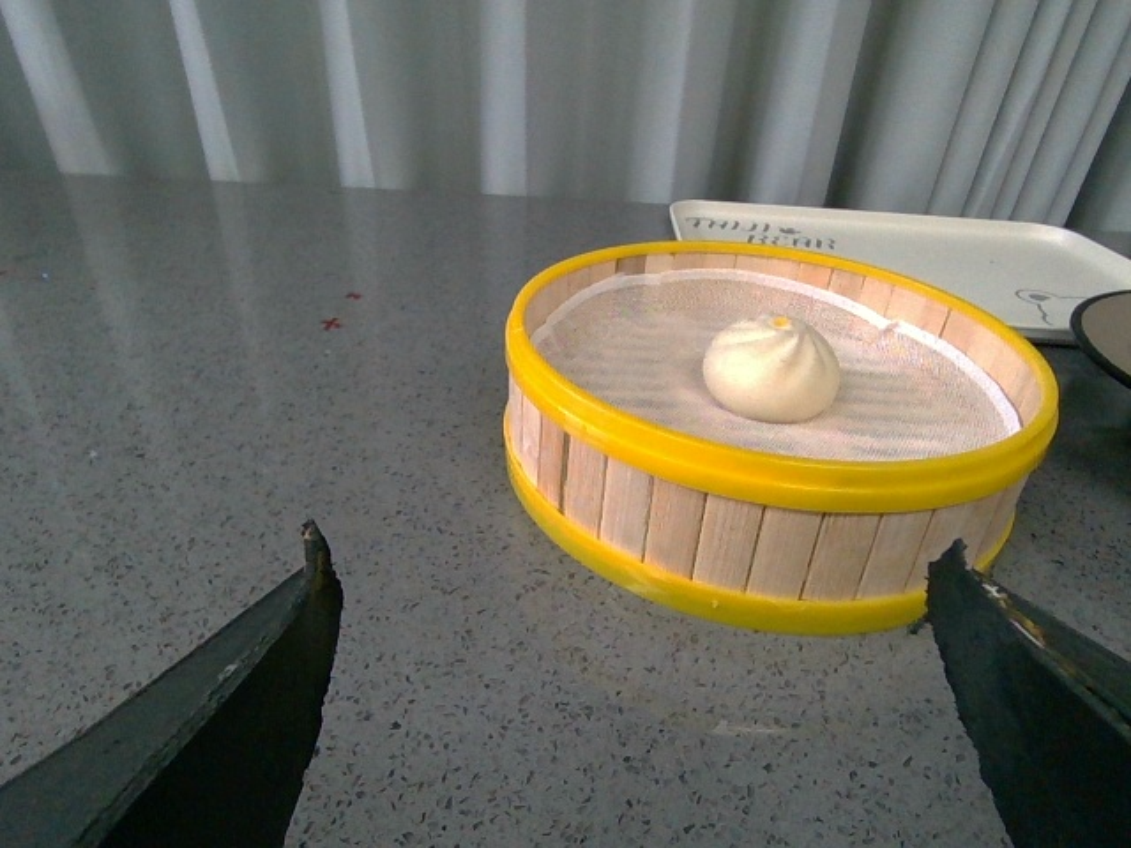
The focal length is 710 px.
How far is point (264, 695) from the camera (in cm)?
7.7
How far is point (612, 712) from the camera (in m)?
0.206
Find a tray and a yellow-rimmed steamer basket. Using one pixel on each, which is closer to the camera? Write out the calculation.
Tray: pixel (1027, 272), depth ~ 59.4 cm
Yellow-rimmed steamer basket: pixel (760, 539), depth ~ 21.6 cm
Comparison: 21.6 < 59.4
Closer: yellow-rimmed steamer basket
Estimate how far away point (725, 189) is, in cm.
72.9
